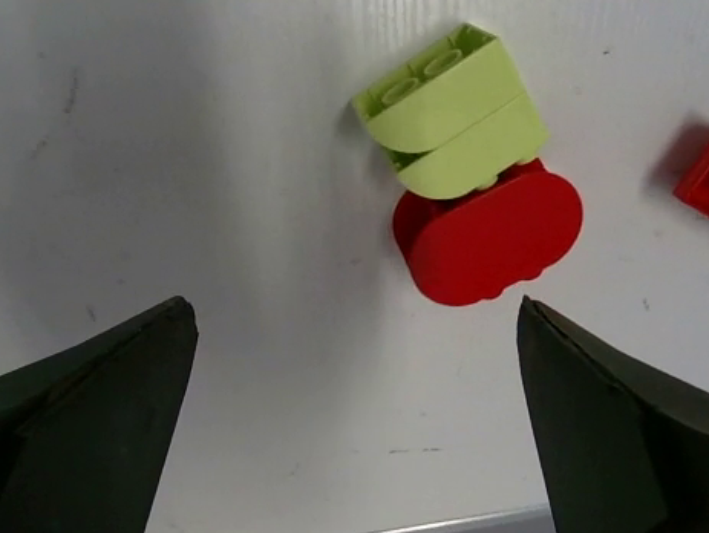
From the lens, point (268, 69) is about 7.7 in away.
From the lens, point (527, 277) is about 8.3 in away.
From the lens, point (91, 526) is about 3.9 in away.
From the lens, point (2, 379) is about 3.8 in away.
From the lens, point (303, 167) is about 8.4 in away.
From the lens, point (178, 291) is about 9.1 in away.
